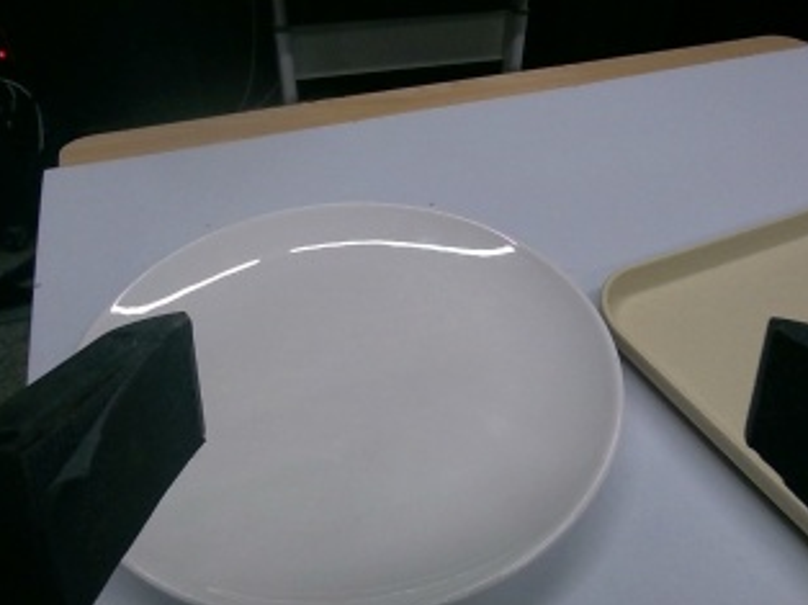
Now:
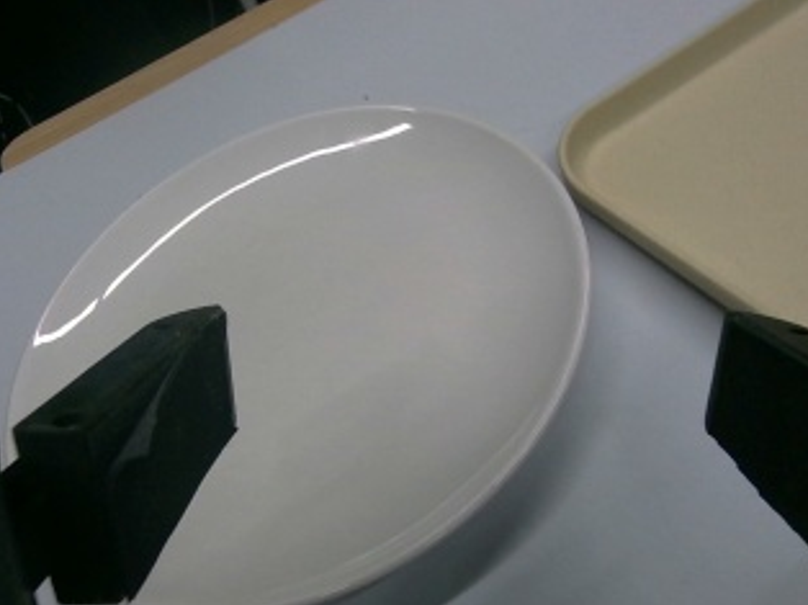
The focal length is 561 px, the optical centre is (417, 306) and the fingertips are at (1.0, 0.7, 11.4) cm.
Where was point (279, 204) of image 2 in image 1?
[332, 274]
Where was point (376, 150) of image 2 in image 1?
[433, 253]
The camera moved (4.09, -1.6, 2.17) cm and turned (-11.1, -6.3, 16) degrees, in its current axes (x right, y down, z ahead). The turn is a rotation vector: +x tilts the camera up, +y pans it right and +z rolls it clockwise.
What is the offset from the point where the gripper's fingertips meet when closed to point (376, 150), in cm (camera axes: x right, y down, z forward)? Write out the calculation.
In image 1: (433, 253)
Lens distortion: small
With the camera's turn undone = (433, 253) rotated by (11.1, 6.3, -16) degrees = (465, 129)
Disparity in x = 465 - 376 = 89 px
Pixels from centre = 465 - 417 = 48 px
Depth = (focal length * move right - pixels from centre * move ahead) / disparity = (561 * 4.09 - 48 * 2.17) / 89 = (2294.49 - 104.16) / 89 = 2190.33 / 89 = 24.6 cm
Right of the camera = (x - centre x) * depth / focal length = (376 - 417) * 24.6 / 561 = -1.8 cm
Down from the camera = (y - centre y) * depth / focal length = (150 - 306) * 24.6 / 561 = -6.8 cm
Offset = (right, down, depth) - fingertips = (-1.8, -6.8, 24.6) - (1.0, 0.7, 11.4) = (-2.8, -7.5, 13.2) cm
Would the fingertips close on that exact spot? no
